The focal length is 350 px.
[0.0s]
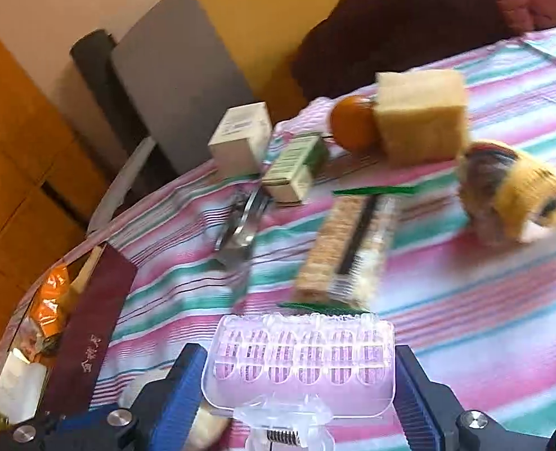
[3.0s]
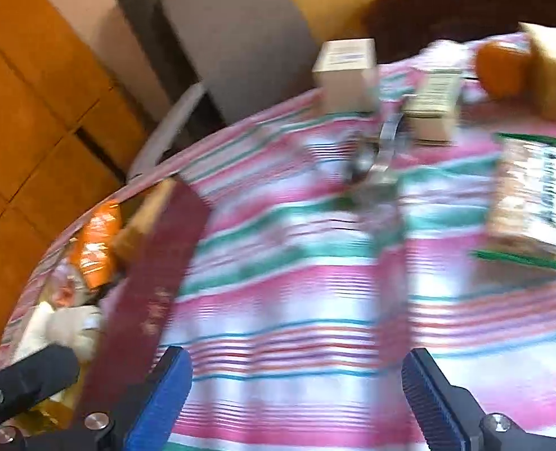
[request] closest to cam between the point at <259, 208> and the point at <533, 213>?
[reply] point at <533, 213>
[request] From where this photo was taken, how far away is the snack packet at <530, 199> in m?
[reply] 0.143
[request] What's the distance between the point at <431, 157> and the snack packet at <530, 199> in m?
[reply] 0.092
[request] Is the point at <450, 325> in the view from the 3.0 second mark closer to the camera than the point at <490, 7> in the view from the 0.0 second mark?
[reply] yep
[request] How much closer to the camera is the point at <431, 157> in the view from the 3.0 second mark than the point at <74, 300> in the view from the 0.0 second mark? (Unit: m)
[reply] 0.111
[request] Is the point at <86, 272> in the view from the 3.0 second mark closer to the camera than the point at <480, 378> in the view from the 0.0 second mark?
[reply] nope
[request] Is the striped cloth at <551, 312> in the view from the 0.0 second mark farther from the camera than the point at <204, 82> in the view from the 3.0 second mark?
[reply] nope
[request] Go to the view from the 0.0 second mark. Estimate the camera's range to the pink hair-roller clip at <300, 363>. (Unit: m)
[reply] 0.109
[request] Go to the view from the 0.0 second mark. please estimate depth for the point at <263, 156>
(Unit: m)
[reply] 0.402
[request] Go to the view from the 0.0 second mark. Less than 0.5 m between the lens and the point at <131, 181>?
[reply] nope
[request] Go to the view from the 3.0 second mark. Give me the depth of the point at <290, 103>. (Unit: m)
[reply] 0.423
